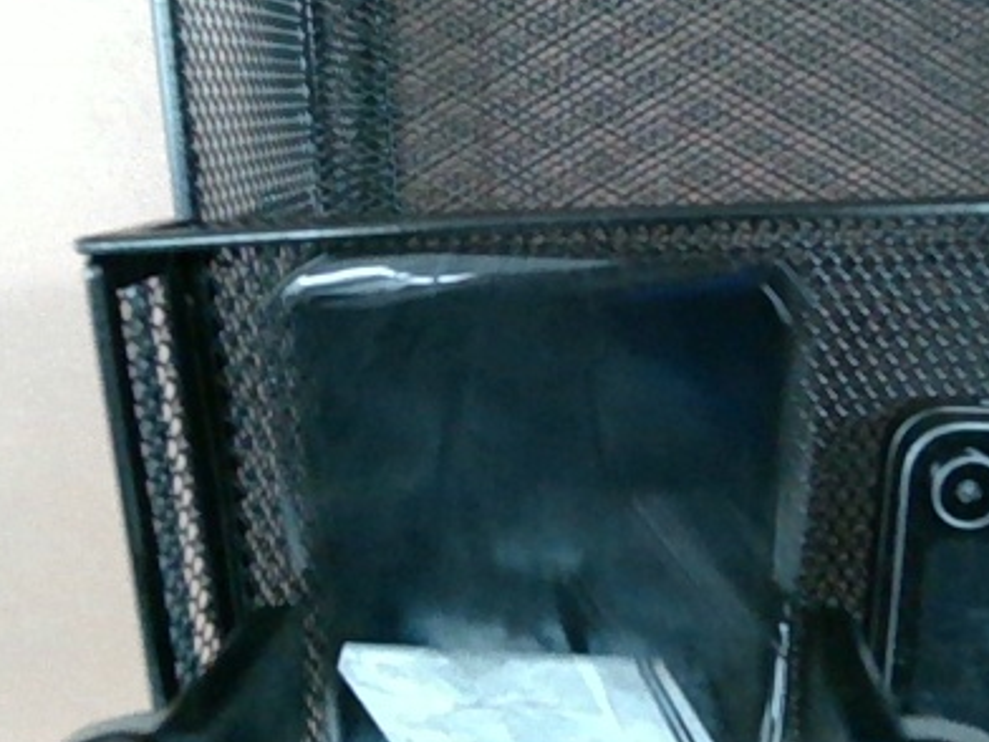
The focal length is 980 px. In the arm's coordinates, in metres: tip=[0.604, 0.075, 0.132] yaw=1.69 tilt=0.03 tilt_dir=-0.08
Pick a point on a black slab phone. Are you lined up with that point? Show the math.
Black slab phone: at (541, 536)
Where the gripper would land: (560, 644)
Gap right in the image ≈ -0.003 m
Gap up in the image ≈ 0.020 m
Image right, in the arm's axes = (cos(yaw), sin(yaw)) = (cos(1.69), sin(1.69)) = (-0.119, 0.993)
Image up, in the arm's axes = (-sin(yaw), cos(yaw)) = (-0.993, -0.119)
Move = gap right × image right + gap up × image up = -0.003 × (-0.119, 0.993) + 0.020 × (-0.993, -0.119) = (-0.020, -0.005) m
Target = tip + move = (0.604, 0.075) + (-0.020, -0.005) = (0.584, 0.070) m
Distance to move = √((-0.020)² + (-0.005)²) = 0.021 m
Lined up (within 0.02 m)? 0.021 ≥ 0.02, so no
